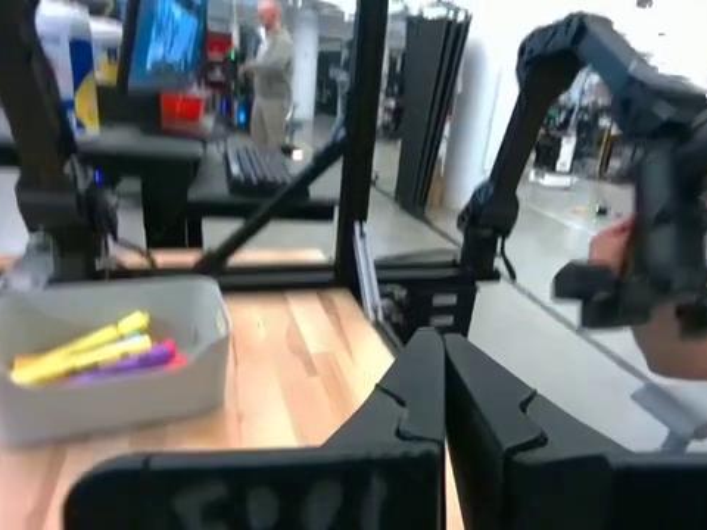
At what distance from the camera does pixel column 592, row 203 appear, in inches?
It's roughly 193.3 in from the lens.
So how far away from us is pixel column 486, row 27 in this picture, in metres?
Roughly 3.625 m from the viewpoint.
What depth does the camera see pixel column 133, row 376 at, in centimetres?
41.4 cm, roughly.
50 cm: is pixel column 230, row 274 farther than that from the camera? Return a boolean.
True
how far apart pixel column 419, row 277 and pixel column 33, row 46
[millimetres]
approx 558 mm
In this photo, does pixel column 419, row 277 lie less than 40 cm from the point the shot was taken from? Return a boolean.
False
